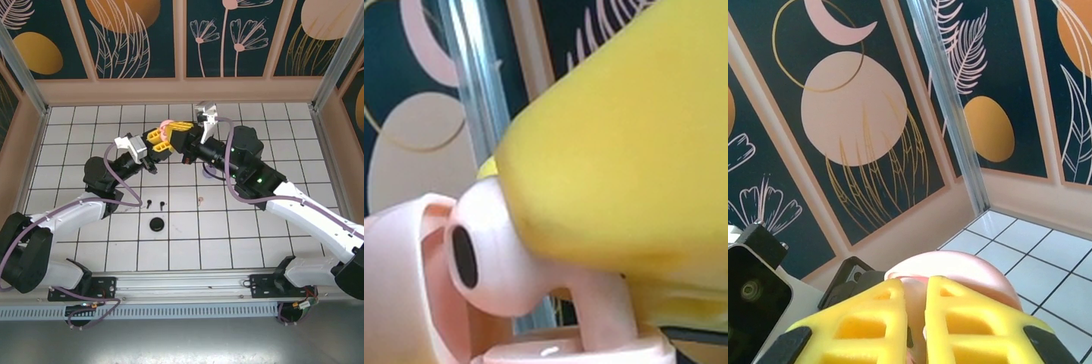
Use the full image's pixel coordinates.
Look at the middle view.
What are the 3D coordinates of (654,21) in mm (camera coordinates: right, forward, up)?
(11, 69, 16)

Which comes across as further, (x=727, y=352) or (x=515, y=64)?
(x=515, y=64)

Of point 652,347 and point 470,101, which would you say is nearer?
point 652,347

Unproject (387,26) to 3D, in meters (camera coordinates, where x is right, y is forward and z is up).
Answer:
(-0.178, 0.783, 0.174)

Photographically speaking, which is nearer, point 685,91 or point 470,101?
point 685,91

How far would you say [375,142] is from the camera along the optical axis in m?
0.736

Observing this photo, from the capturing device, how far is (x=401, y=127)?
772 mm

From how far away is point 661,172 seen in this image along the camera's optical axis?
6.6cm

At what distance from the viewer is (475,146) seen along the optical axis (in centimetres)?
87.1

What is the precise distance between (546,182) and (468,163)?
0.794 m

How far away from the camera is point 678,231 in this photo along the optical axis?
0.065 m

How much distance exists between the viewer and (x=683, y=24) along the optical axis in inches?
2.68

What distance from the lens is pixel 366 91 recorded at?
74.1 cm

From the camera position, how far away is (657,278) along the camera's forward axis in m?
0.077

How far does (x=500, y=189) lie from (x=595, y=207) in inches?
0.44

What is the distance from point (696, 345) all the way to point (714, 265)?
0.749 m
